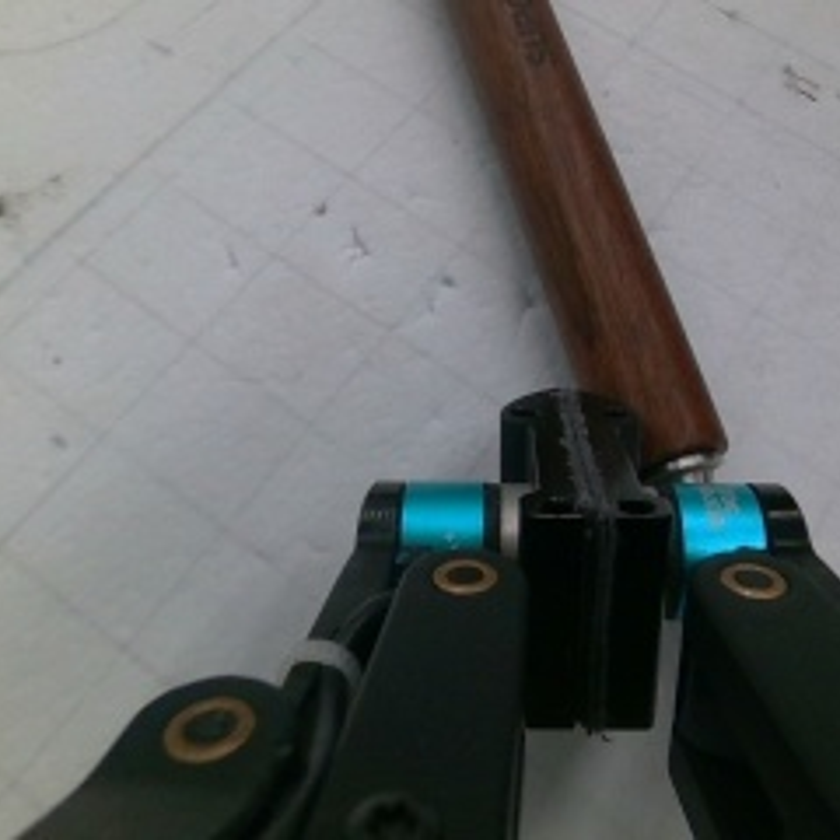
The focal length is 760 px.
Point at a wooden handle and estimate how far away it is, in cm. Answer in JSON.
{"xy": [628, 344], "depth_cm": 9.3}
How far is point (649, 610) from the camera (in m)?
0.073
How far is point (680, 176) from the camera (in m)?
0.137
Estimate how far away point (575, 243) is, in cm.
10.2
